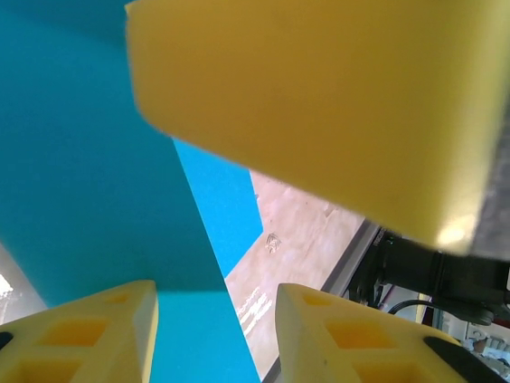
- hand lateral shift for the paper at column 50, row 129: 3.9 cm left
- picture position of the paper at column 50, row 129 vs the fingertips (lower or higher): higher
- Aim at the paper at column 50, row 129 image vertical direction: up
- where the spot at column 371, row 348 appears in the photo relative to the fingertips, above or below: below
